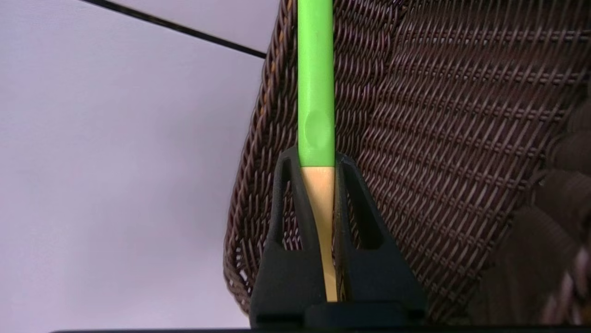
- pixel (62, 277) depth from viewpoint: 21 cm
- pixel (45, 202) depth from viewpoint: 19 cm
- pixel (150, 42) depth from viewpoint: 19 cm
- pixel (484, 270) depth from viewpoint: 18 cm
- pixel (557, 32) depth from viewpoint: 16 cm
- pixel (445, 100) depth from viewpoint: 21 cm
